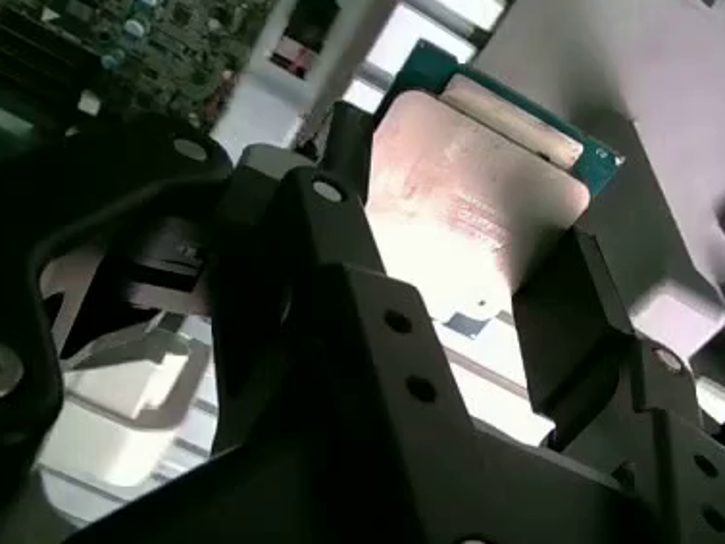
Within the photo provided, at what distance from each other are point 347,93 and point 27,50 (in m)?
0.141

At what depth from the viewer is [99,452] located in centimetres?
25.0

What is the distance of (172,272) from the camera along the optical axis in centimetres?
11.0

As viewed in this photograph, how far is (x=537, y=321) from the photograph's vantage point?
0.487ft

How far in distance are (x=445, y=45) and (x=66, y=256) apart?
27.3 centimetres

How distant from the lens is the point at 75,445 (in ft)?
0.817

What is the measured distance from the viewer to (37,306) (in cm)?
7.7

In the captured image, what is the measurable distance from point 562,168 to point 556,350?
0.114ft

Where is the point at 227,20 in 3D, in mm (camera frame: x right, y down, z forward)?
(-56, -105, 318)

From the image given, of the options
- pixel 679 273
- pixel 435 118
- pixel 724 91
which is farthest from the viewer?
pixel 724 91

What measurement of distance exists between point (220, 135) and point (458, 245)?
6.6cm

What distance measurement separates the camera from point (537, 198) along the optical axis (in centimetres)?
14.6

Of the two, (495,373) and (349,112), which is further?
(495,373)

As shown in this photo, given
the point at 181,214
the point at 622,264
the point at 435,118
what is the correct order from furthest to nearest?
the point at 622,264
the point at 435,118
the point at 181,214

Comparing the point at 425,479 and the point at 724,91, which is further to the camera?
the point at 724,91

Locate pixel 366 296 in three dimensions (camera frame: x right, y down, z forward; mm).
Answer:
(1, 3, 90)

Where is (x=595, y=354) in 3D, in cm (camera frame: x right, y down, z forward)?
(3.9, 1.4, 12.8)

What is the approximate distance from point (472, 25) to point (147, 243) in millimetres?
255

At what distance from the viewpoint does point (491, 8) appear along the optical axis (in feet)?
1.053

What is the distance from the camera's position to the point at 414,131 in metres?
0.139

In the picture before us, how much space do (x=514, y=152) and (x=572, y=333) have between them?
0.035m

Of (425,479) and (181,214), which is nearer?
(425,479)

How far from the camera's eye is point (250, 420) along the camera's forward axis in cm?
9.8
